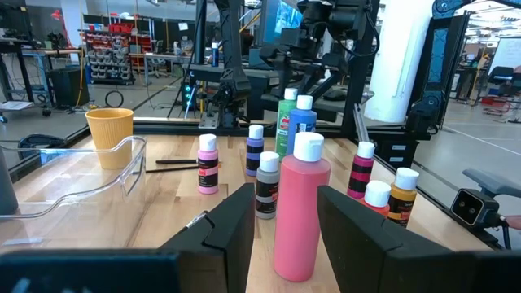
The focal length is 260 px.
[INFO] the tall pink bottle seen at <306, 169> approach depth from the jaw tips: 5.3 inches
[INFO] the red-orange bottle seen at <375, 200> offset from fingertips: 4.7 inches right, 4.1 inches down and 6.6 inches forward
[INFO] the tall pink bottle seen at <306, 169> L/R of the fingertips: right
